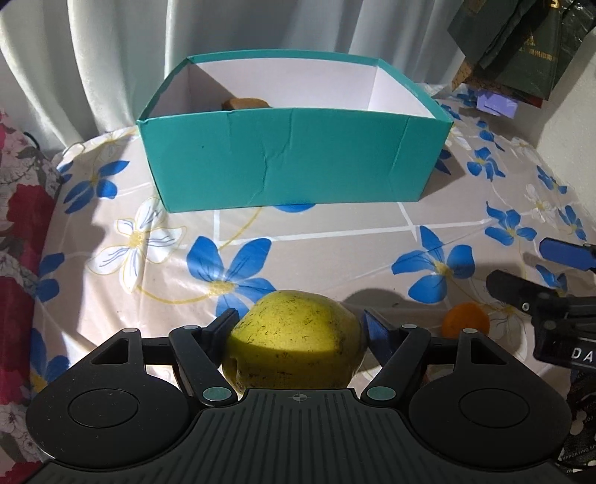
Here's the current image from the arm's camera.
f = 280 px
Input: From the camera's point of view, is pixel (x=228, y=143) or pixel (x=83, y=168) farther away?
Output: pixel (x=83, y=168)
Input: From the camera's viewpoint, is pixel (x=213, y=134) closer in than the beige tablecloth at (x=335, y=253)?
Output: Yes
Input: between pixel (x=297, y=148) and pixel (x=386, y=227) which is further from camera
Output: pixel (x=386, y=227)
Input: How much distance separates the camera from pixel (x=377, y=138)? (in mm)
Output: 228
